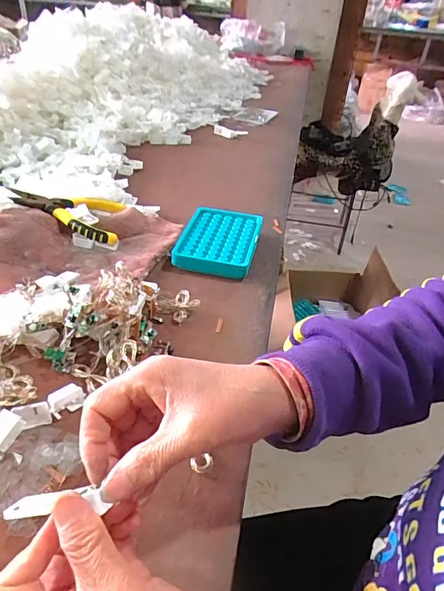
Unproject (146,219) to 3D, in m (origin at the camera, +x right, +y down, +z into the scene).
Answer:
(-0.106, -0.106, 0.583)

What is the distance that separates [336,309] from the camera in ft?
5.06

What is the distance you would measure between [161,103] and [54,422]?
86.1 centimetres

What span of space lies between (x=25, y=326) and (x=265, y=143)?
0.71 metres

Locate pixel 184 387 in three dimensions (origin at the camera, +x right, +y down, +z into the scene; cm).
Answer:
(-2.1, 5.1, 23.3)

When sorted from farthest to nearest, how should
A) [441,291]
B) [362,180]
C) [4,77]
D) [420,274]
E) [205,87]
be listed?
[420,274], [362,180], [205,87], [4,77], [441,291]

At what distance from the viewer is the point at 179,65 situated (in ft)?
3.71

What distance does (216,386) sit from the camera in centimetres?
23.4

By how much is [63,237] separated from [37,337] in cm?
18.0

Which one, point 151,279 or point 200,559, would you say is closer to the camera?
point 200,559

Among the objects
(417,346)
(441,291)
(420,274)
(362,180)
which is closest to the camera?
(417,346)

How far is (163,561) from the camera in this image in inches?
10.23

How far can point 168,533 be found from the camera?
275mm

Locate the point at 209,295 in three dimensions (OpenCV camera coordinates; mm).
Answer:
(-15, 0, 485)

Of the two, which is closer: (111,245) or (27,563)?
(27,563)

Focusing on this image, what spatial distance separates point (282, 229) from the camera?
0.63m

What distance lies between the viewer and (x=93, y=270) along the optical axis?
0.48 meters

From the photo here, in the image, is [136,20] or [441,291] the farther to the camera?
[136,20]

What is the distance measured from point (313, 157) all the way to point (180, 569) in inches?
66.48

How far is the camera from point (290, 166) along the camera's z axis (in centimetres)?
84.7

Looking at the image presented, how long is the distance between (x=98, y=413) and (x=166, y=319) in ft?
0.71

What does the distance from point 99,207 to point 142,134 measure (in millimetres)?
375

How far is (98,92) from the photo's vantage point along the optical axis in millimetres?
943
